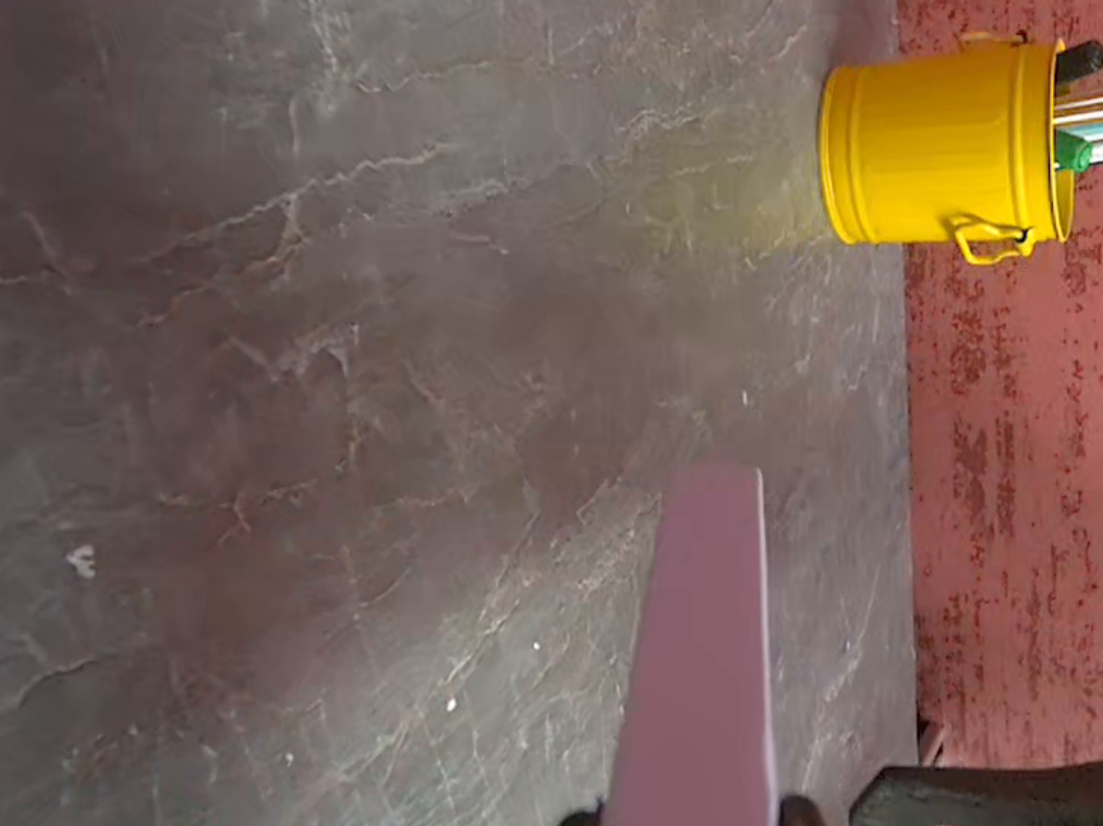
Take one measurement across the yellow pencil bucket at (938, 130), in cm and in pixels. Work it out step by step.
Physical size ≈ 9.2 cm
Edges: (932, 55), (957, 247)
Apparent size = sqrt((957 - 932)^2 + (247 - 55)^2) = 194 px
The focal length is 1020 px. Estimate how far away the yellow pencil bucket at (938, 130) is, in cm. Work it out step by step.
Distance from the camera = focal length * physical size / apparent size = 1020 * 9.2 / 194 = 48.4 cm
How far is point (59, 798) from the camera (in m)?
0.173
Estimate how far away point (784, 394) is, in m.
0.480
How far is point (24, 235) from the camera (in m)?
0.169
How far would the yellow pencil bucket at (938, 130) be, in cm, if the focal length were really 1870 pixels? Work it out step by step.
Distance from the camera = focal length * physical size / apparent size = 1870 * 9.2 / 194 = 88.7 cm
